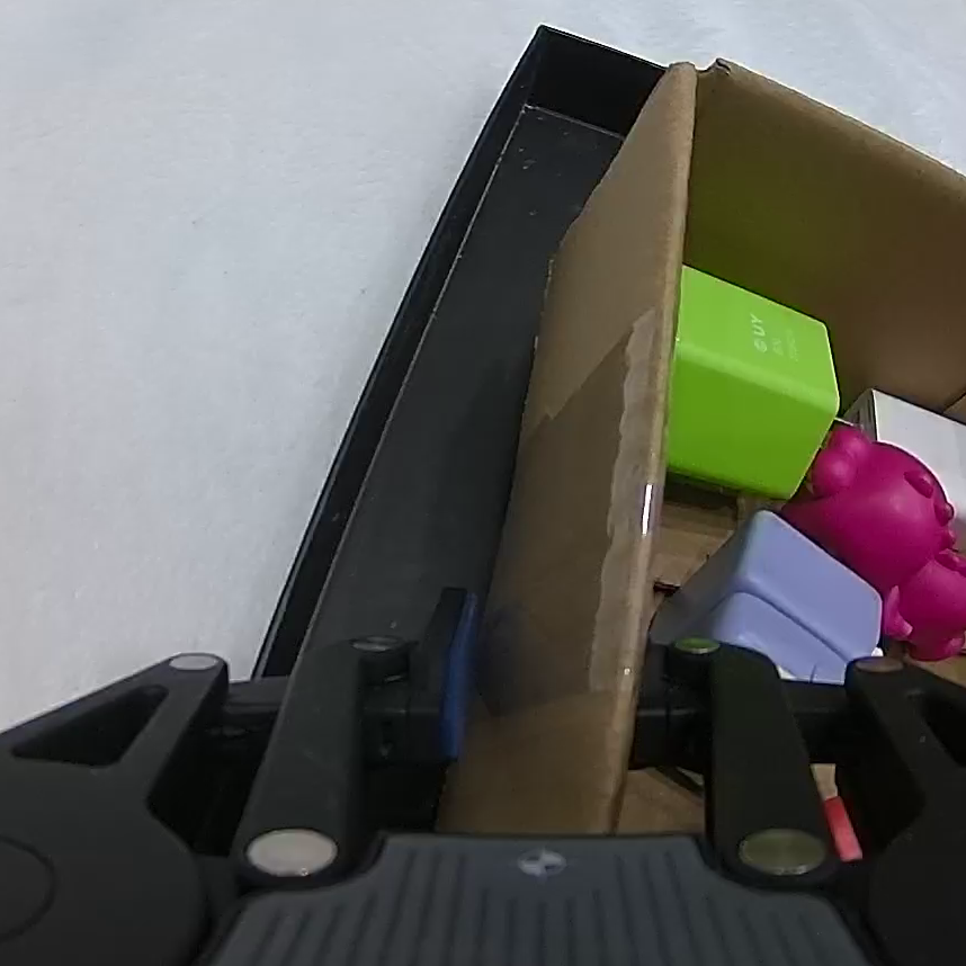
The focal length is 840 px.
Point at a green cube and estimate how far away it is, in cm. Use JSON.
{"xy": [757, 401], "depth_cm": 18.4}
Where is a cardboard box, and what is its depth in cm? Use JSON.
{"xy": [944, 294], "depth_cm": 19.9}
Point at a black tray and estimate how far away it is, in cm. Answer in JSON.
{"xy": [407, 522], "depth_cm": 20.4}
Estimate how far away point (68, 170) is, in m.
0.227
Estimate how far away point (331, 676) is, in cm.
8.9
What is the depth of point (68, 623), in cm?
16.9
